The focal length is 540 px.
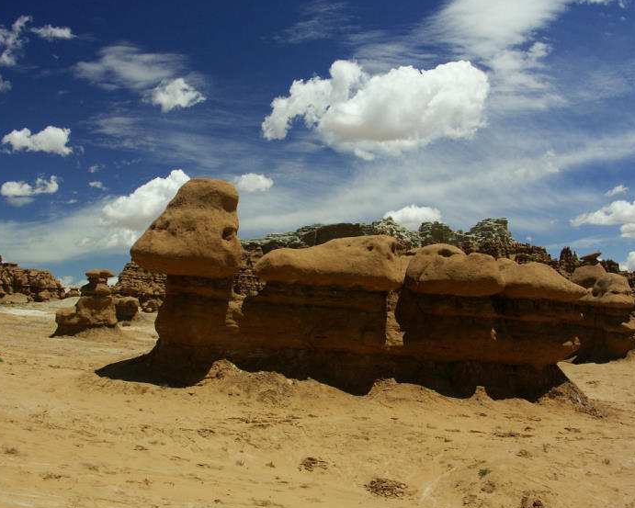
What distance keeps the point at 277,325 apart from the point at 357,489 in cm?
368

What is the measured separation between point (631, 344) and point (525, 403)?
33.3 ft

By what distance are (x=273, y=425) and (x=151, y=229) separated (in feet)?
12.9

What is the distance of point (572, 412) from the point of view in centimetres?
977

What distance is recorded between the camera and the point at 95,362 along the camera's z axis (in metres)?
12.1

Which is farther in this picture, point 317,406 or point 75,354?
point 75,354

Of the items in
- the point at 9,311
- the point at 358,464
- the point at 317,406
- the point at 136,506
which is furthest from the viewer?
the point at 9,311

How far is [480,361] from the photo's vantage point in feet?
32.6

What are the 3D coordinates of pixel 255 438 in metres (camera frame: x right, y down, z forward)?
(-0.84, 2.48, 7.13)

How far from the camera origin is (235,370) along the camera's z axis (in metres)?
9.10

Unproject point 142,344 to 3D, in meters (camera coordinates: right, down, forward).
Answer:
(-5.44, 2.86, 16.75)

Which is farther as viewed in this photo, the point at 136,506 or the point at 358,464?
the point at 358,464

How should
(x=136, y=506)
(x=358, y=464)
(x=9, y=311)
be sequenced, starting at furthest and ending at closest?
(x=9, y=311) → (x=358, y=464) → (x=136, y=506)

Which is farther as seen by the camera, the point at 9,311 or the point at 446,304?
the point at 9,311

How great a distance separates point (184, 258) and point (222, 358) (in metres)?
1.86

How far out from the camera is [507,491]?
5719 mm

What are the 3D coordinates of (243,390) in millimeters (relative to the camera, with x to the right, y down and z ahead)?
(-1218, 2253, 8745)

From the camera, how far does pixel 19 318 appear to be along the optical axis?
79.3ft

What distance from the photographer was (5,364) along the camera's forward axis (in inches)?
413

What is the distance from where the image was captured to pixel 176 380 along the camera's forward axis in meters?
9.10

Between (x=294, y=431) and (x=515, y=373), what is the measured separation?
494 cm

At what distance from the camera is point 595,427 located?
8.92 m

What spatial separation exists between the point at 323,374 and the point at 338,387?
13.5 inches
